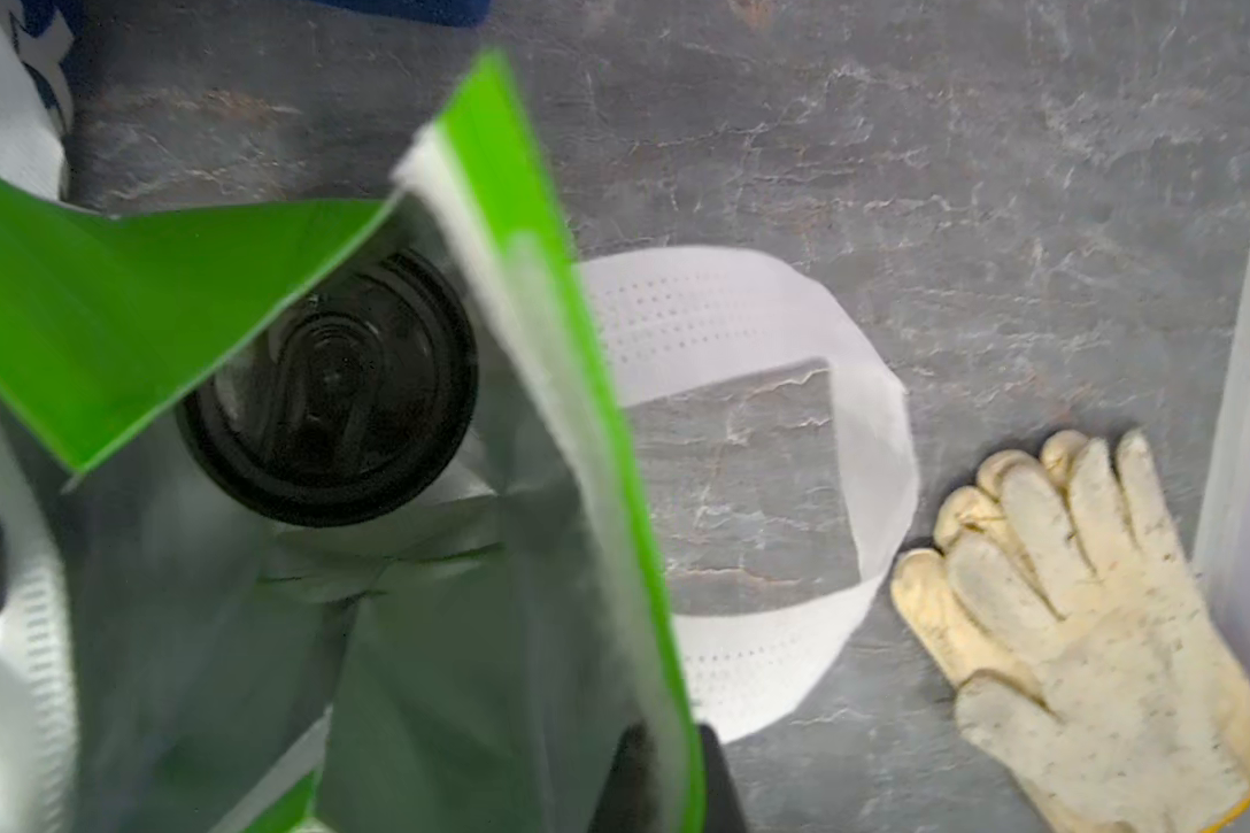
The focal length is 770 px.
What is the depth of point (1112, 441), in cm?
42.9
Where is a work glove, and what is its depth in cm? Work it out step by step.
Location: (1048, 603)
Endpoints: (962, 734), (1210, 620)
Size in pixels = √((1210 - 962)² + (734 - 620)²) = 273 px
Real size ≈ 15.1 cm
Distance = focal length × real size / size in pixels = 770 × 15.1 / 273 = 42.6 cm
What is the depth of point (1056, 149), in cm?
41.9
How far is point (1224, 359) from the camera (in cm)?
44.2
